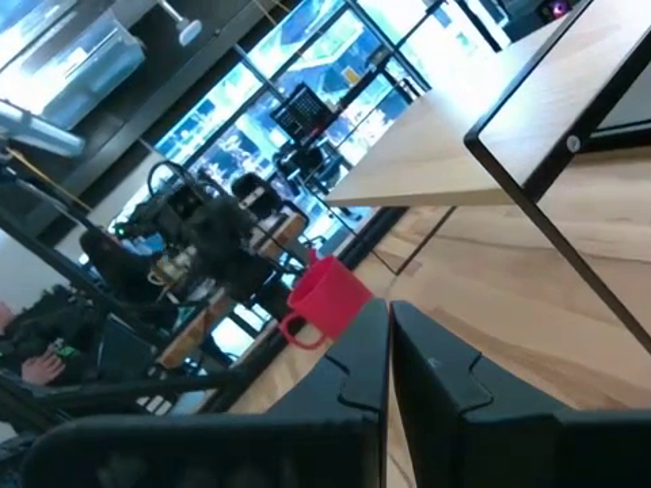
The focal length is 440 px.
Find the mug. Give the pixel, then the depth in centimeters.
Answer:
(328,301), 53.5 centimeters

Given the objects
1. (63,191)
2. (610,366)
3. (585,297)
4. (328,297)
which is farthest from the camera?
(63,191)

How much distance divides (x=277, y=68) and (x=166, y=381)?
414.9 centimetres

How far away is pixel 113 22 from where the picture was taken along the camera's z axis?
3.75m

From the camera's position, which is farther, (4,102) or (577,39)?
(4,102)

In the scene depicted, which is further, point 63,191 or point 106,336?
point 63,191

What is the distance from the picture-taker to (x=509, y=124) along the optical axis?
0.835 feet

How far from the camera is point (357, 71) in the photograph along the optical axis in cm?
440.4

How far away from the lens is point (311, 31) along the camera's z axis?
14.386 feet

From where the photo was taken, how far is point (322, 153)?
4.34 metres

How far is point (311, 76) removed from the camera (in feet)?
14.29

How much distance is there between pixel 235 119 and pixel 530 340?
4.37m

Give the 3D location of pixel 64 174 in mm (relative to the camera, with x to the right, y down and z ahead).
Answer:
(-2375, -638, 4177)

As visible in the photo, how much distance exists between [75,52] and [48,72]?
0.933ft

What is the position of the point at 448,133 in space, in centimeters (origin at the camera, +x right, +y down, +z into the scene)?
(9.7, -8.7, 34.1)

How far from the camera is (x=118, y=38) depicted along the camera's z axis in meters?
3.85

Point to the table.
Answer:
[467, 278]

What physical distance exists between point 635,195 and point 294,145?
410.1cm

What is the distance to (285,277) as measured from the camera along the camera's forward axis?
771mm
